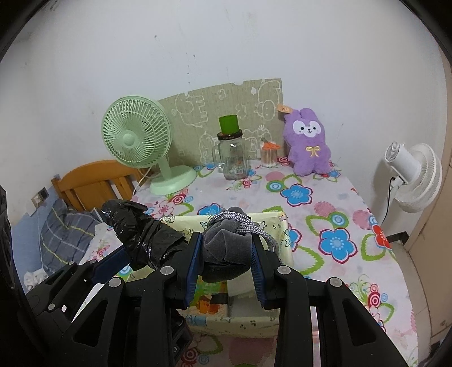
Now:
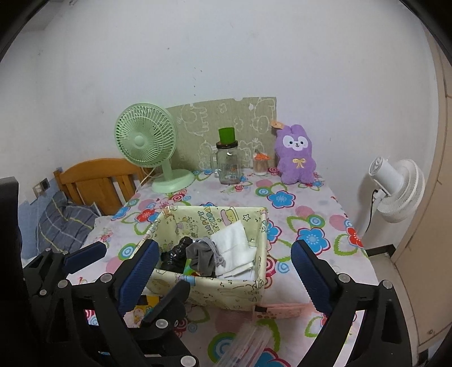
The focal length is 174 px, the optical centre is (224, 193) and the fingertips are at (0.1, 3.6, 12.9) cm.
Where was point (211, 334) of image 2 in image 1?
[225, 365]
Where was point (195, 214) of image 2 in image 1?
[198, 225]
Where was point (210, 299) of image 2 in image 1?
[226, 333]
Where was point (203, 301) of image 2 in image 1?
[217, 334]
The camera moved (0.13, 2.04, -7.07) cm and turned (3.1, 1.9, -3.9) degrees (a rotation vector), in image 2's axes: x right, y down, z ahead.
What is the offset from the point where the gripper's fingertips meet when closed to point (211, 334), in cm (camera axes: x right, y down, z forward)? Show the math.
In image 1: (225, 365)
Lens distortion: too large to triangulate
Depth ≈ 20.0 cm
Right of the camera ≈ -2.0 cm
Down from the camera ≈ 21.4 cm
Offset = (right, down, depth) - fingertips = (-2.0, 21.4, 20.0) - (0.1, 3.6, 12.9) = (-2.1, 17.8, 7.1) cm
Would closing now pinch that exact spot? no
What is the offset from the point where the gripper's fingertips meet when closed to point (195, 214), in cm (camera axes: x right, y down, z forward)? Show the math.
In image 1: (198, 225)
Lens distortion: small
With the camera's turn undone = (198, 225) rotated by (-3.1, -1.9, 3.9) degrees = (189, 233)
Shift in y = 233 - 214 = 19 px
Pixels from centre = 233 - 193 = 40 px
Depth = (focal length · move down - pixels from centre · move ahead) / shift = (174 · 2.04 - 40 · (-7.07)) / 19 = (354.96 - (-282.8)) / 19 = 637.76 / 19 = 33.6 cm
Right of the camera = (x - centre x) · depth / focal length = (195 - 224) · 33.6 / 174 = -5.6 cm
Down from the camera = (y - centre y) · depth / focal length = (214 - 193) · 33.6 / 174 = 4.1 cm
Offset = (right, down, depth) - fingertips = (-5.6, 4.1, 33.6) - (0.1, 3.6, 12.9) = (-5.7, 0.5, 20.7) cm
Would closing now pinch that exact spot? no
